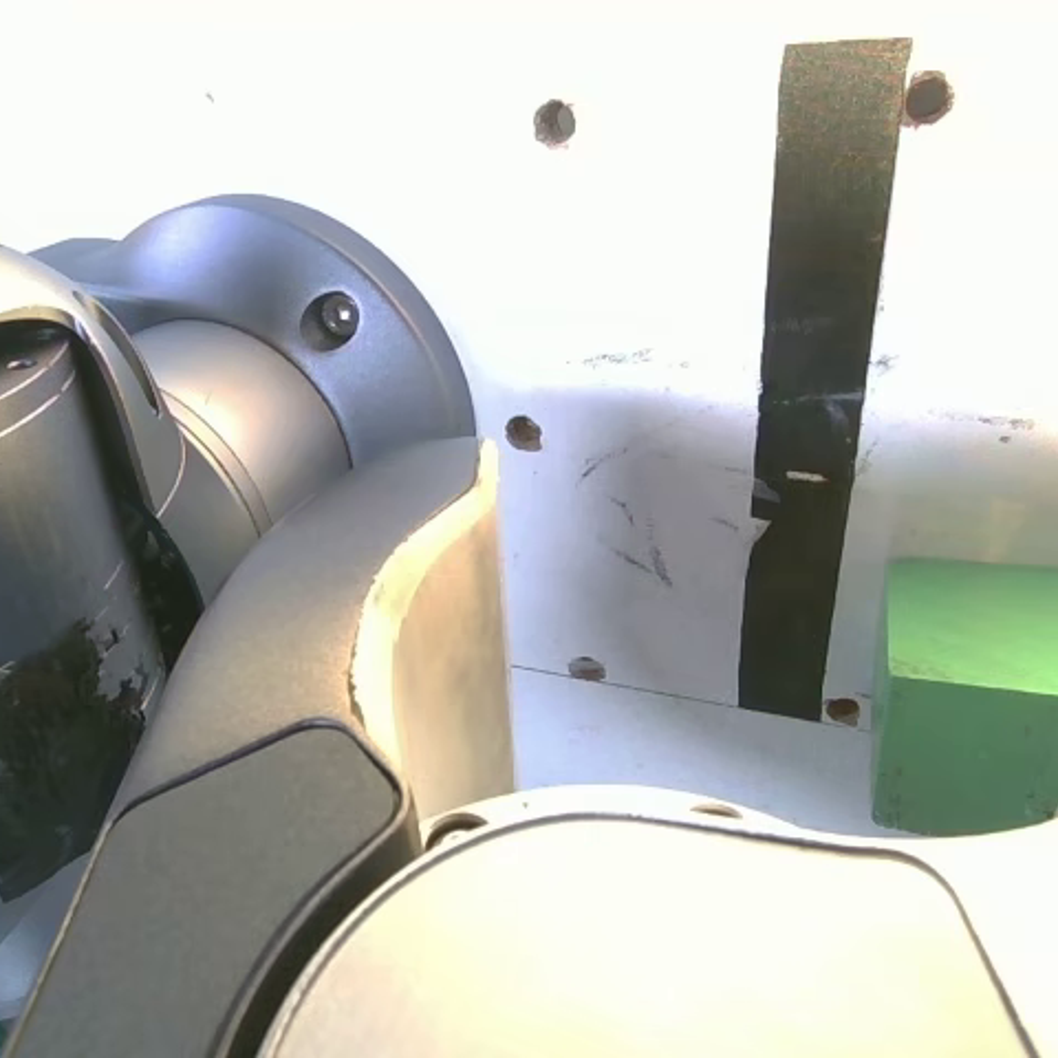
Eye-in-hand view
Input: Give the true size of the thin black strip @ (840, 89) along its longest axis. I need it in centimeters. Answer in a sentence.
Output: The estimate for the length of the thin black strip @ (840, 89) is 15.0 cm.
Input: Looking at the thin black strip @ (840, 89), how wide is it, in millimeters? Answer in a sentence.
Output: Measured across, the thin black strip @ (840, 89) comes to 20 mm.
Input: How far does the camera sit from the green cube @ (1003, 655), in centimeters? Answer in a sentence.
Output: From where the picture was taken, the green cube @ (1003, 655) is about 15.7 cm away.
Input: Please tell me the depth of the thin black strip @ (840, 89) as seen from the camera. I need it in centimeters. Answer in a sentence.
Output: In camera coordinates, the thin black strip @ (840, 89) has a depth of 14.6 cm.
